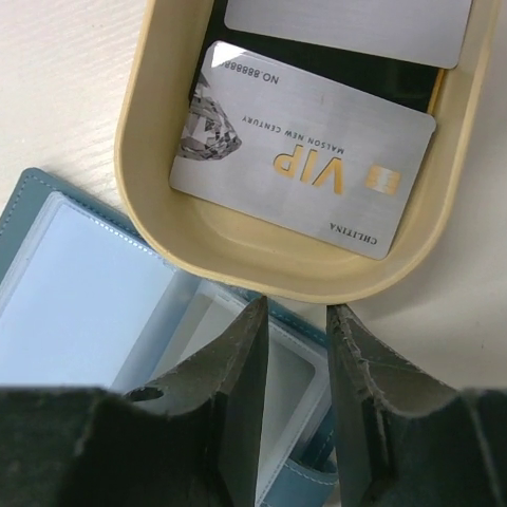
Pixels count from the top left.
How long is the silver card at (301, 153), measured along its longest visible side? A rough figure will do.
The real-world length of the silver card at (301, 153) comes to approximately 8cm.
Can you estimate how wide the silver card at (301, 153) actually is? A rough figure will do.
Edge to edge, the silver card at (301, 153) spans 5cm.
What's the distance to the silver card at (301, 153) from the camera position? A rough figure will do.
From where the picture was taken, the silver card at (301, 153) is about 16cm away.
